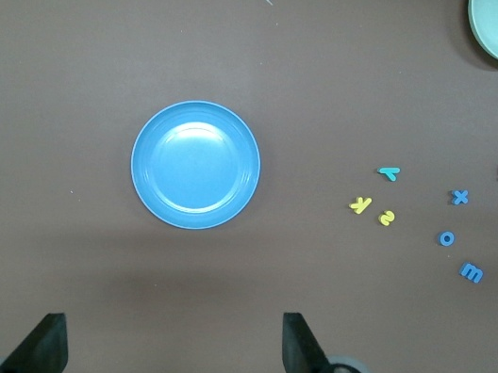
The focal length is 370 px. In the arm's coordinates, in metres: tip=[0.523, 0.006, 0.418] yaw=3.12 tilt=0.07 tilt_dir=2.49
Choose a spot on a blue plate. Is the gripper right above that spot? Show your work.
Blue plate: at (194, 157)
Going straight down, the gripper lands at: (178, 189)
Gap right in the image: about 0.027 m
Gap up in the image: about 0.050 m
Image right, in the arm's axes = (cos(yaw), sin(yaw)) = (cos(3.12), sin(3.12)) = (-1.000, 0.022)
Image up, in the arm's axes = (-sin(yaw), cos(yaw)) = (-0.022, -1.000)
Move = gap right * image right + gap up * image up = 0.027 * (-1.000, 0.022) + 0.050 * (-0.022, -1.000) = (-0.028, -0.049) m
New position = tip + move = (0.523, 0.006) + (-0.028, -0.049) = (0.495, -0.043) m
Distance to move = sqrt((-0.028)^2 + (-0.049)^2) = 0.056 m
Lined up (within 0.02 m)? 0.056 >= 0.02, so no
